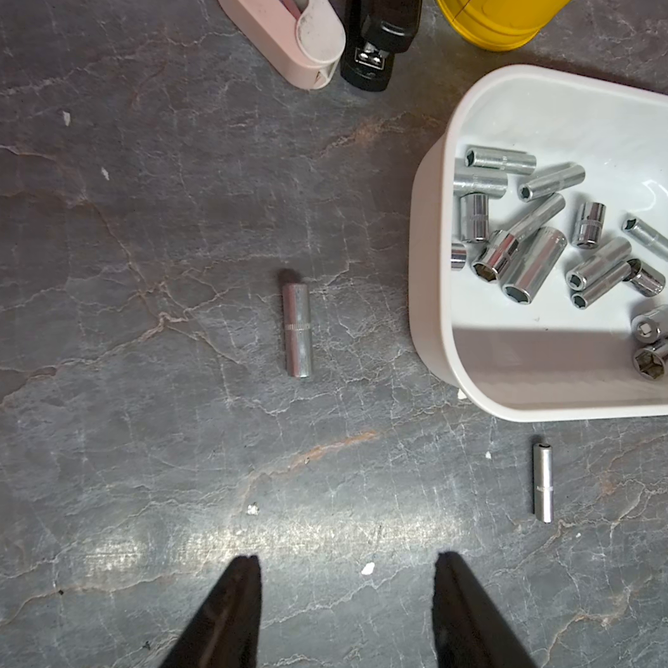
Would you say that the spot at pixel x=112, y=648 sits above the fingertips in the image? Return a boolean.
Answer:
False.
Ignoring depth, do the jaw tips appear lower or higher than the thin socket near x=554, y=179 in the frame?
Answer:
In the frame, the jaw tips appear lower than the thin socket near x=554, y=179.
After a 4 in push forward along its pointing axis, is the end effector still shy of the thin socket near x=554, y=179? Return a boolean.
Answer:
true
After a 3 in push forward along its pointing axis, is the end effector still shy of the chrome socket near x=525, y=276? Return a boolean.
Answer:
true
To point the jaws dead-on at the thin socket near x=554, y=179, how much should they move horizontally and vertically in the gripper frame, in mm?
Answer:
Shift 139 mm to the right and 46 mm up.
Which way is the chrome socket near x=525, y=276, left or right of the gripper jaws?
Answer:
From what I can see, right.
